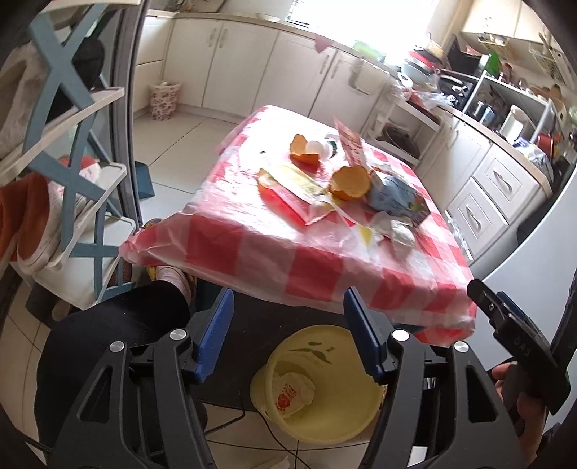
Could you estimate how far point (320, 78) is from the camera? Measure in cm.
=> The camera is 111.3 cm from point (320, 78).
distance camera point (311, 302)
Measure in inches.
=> Approximately 9.2 in.
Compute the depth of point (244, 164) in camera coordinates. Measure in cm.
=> Estimated at 29.6 cm.
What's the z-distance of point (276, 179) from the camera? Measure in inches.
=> Somewhere near 11.5 in.
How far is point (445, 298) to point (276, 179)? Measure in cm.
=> Estimated: 30.8 cm.
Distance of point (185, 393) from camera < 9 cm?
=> Yes.
